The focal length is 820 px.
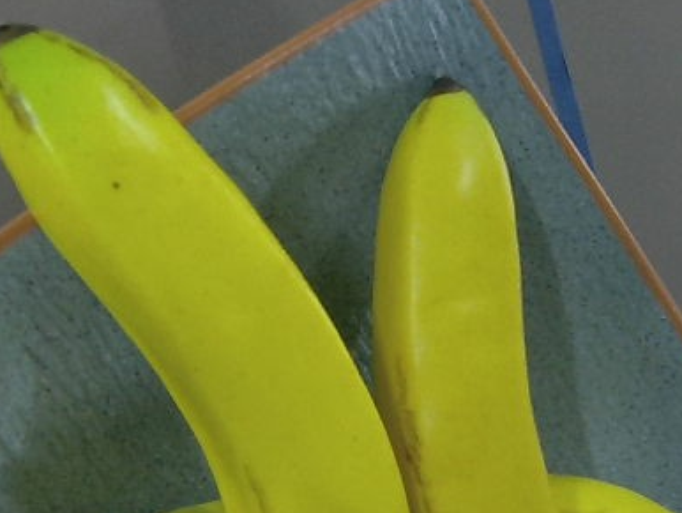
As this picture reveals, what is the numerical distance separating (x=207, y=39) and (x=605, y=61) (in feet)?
0.512

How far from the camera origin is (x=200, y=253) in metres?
0.170

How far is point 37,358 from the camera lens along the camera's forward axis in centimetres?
20.2

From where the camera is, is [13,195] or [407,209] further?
[13,195]

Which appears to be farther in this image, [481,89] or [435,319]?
[481,89]

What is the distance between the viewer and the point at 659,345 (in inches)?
10.01

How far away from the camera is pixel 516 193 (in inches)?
9.67

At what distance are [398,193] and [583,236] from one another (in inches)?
2.81

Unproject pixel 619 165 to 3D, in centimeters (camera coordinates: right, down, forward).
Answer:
(11.0, -3.6, 31.8)

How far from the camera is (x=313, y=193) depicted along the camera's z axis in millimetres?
234

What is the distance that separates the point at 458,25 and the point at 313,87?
0.045 m

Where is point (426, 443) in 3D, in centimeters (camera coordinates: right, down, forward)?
(2.0, 4.3, 19.1)

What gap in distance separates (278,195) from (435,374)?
2.73 inches

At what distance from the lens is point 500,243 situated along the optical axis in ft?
0.677

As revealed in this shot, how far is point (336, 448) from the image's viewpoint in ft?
0.590

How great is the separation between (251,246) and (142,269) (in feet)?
0.075

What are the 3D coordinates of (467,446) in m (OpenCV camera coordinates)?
(0.029, 0.044, 0.191)

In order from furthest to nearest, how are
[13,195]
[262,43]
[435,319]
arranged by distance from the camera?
[262,43] → [13,195] → [435,319]

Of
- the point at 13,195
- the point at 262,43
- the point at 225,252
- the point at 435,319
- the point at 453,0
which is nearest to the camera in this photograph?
the point at 225,252

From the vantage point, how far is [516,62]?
0.232 meters

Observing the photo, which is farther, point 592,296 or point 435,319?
point 592,296

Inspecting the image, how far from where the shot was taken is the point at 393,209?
0.692ft

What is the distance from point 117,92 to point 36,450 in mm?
92
